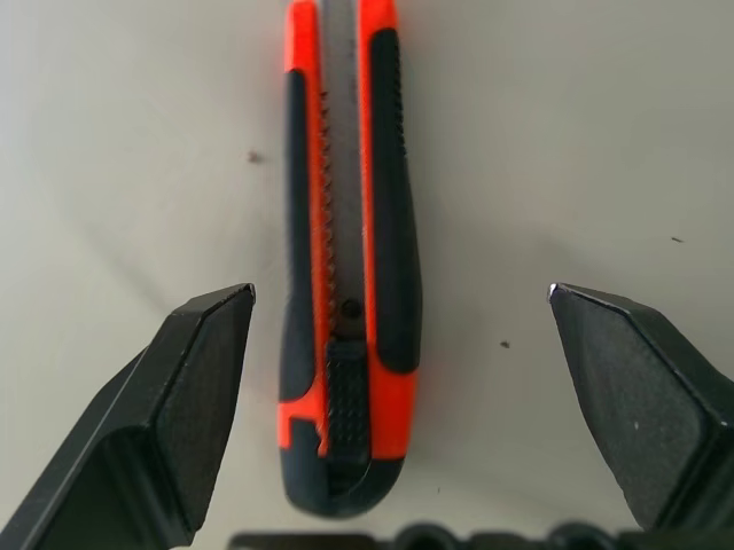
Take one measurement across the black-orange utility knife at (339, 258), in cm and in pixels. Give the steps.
Actual size ~ 3.0 cm
Edges: (289, 258), (419, 260)
Apparent size = sqrt((419 - 289)**2 + (260 - 258)**2) = 130 px
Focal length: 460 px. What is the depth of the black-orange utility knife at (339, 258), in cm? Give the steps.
Depth = focal length * actual size / apparent size = 460 * 3.0 / 130 = 10.6 cm
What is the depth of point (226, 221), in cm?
11.6
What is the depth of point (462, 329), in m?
0.11
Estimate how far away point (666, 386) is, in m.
0.07
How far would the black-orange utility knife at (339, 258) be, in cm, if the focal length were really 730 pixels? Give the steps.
Depth = focal length * actual size / apparent size = 730 * 3.0 / 130 = 16.8 cm
